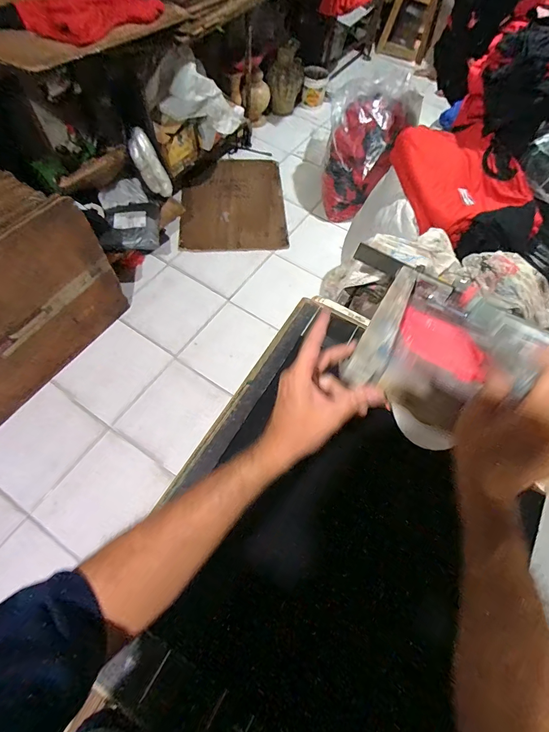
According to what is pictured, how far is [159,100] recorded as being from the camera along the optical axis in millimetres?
1693

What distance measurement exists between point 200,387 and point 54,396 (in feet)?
2.064

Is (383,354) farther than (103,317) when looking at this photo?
No

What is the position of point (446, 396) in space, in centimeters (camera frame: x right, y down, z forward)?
(17.0, 3.0, 35.1)

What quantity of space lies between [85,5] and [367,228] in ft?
4.176

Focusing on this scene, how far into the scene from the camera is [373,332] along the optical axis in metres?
0.429

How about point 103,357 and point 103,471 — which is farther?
point 103,357

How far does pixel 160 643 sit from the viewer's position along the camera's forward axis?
555mm

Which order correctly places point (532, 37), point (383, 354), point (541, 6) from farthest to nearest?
point (541, 6), point (532, 37), point (383, 354)

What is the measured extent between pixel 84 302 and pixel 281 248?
1.041 metres

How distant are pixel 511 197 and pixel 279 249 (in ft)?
3.619

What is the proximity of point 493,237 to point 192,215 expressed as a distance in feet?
5.065

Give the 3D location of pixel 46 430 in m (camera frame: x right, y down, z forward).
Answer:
(-0.952, 0.269, 1.488)

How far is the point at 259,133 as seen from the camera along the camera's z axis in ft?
8.201

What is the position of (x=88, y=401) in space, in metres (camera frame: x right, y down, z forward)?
(-0.820, 0.157, 1.572)

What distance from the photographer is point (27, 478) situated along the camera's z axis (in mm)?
1397

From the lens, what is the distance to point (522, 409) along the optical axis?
0.296 metres

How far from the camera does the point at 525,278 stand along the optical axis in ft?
2.581

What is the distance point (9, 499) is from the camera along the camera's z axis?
1370 millimetres

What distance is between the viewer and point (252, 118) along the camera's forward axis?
94.93 inches

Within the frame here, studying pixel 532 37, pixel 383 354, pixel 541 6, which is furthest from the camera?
pixel 541 6

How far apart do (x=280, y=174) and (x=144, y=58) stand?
99.7cm

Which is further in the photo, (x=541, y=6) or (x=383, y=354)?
(x=541, y=6)
